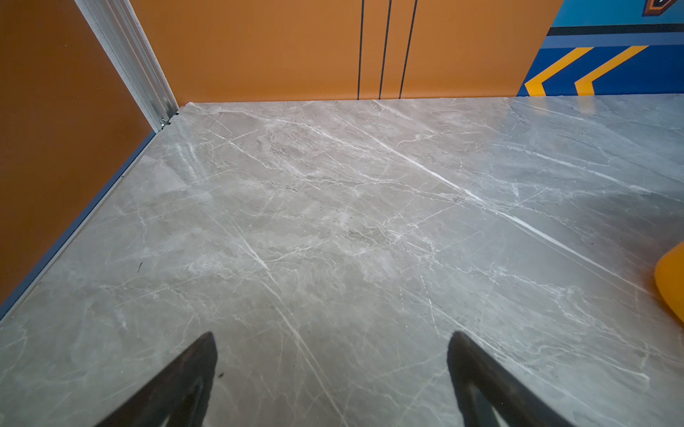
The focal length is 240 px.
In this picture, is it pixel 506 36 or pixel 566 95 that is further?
pixel 566 95

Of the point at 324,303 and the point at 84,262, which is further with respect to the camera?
the point at 84,262

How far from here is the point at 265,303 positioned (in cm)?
17.8

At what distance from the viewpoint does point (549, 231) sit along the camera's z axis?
0.712ft

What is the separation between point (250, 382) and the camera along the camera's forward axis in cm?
14.6

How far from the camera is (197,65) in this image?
0.388 meters

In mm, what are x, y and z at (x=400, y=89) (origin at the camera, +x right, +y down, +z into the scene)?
(110, -193, 410)

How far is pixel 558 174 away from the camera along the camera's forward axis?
0.269 meters

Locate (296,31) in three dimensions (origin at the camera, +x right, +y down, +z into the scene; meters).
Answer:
(-0.058, -0.250, 0.358)

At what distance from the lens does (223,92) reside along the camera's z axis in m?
0.415

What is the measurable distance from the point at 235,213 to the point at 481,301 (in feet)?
0.736

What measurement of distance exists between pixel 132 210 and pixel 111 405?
0.167m

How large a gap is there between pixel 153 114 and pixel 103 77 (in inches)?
2.92

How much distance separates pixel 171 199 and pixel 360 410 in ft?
0.817

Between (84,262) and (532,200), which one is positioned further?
(532,200)

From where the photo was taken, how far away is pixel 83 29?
0.299 m

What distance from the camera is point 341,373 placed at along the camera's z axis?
14.9cm
